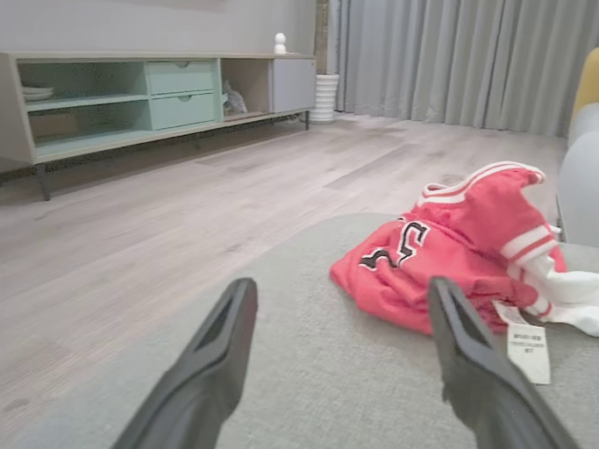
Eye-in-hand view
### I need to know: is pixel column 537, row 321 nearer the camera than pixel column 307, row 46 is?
yes

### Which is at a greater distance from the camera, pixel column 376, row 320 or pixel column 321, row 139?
pixel column 321, row 139

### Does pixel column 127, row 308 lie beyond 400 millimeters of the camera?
yes

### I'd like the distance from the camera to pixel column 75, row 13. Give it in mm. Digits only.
1994

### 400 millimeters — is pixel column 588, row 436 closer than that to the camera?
yes

